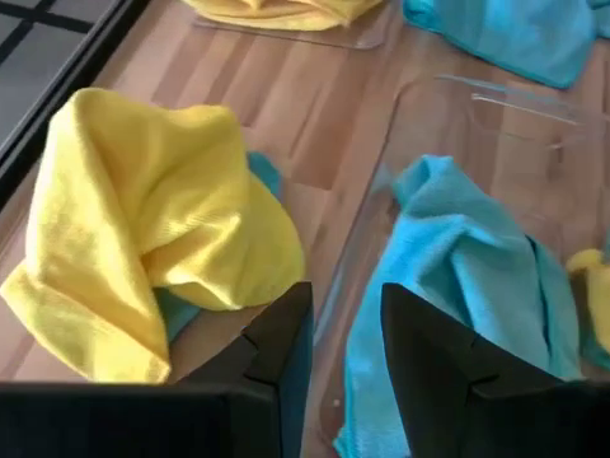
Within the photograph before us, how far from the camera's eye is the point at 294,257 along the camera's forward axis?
322mm

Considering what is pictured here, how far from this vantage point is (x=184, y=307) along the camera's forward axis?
11.85 inches

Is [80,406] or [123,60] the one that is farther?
[123,60]

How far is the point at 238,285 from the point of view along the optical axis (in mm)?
271

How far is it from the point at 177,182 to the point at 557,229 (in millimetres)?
302

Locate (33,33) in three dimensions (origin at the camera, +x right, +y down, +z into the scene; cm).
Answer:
(-114.1, -82.0, 174.7)

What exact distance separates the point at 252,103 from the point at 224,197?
0.535 ft

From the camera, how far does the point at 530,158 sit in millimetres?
365

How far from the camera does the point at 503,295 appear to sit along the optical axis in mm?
250

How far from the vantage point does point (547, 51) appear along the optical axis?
40.6 cm

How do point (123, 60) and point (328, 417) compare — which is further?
point (123, 60)

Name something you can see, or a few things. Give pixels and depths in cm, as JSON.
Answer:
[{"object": "teal towel", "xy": [463, 275], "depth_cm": 25.7}]

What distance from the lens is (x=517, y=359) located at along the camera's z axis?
65 mm

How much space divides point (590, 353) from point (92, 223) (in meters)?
0.342

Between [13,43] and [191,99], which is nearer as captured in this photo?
[191,99]

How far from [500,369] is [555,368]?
208 mm

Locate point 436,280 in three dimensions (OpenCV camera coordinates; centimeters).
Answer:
(8.4, 3.3, 26.1)

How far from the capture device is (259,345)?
0.229 feet
